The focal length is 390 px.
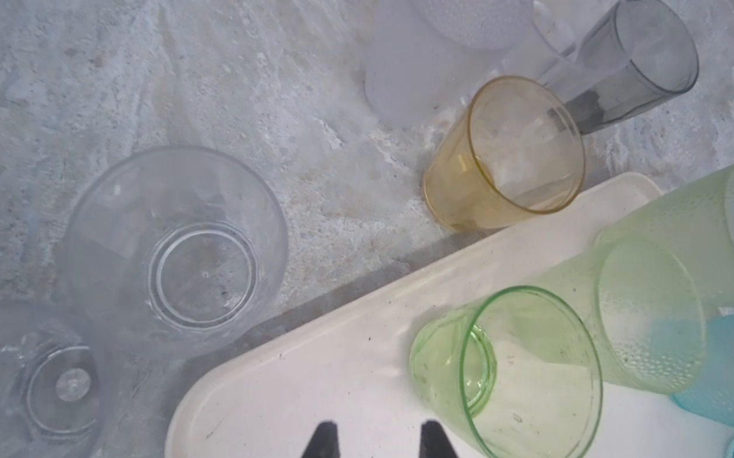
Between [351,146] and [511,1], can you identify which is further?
[351,146]

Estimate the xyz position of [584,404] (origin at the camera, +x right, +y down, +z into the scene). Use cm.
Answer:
(10.1, 7.6, 17.9)

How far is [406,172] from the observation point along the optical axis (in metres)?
0.27

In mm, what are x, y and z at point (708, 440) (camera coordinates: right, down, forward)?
(254, 146, 283)

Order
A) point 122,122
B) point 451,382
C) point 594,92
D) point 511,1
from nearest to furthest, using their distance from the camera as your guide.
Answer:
point 451,382, point 511,1, point 122,122, point 594,92

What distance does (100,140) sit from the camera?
221mm

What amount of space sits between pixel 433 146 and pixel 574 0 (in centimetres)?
12.8

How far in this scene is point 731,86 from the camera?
1.310ft

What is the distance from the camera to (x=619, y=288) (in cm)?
19.1

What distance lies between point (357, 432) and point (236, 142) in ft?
0.56

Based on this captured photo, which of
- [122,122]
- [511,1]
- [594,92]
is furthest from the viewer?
[594,92]

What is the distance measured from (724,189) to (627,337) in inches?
3.84

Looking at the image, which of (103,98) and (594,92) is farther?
(594,92)

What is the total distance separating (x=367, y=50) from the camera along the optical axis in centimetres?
28.2

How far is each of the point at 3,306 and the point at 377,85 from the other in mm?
221

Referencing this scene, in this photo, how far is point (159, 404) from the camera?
200 mm

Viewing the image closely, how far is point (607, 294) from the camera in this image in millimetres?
188

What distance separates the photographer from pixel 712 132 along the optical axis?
1.224 feet

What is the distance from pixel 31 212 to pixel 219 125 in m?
0.10

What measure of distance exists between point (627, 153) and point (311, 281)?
0.30m

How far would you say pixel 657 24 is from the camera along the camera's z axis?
275mm

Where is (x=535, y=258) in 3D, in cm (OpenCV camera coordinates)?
(12.1, 2.0, 27.7)

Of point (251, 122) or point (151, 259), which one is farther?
point (251, 122)
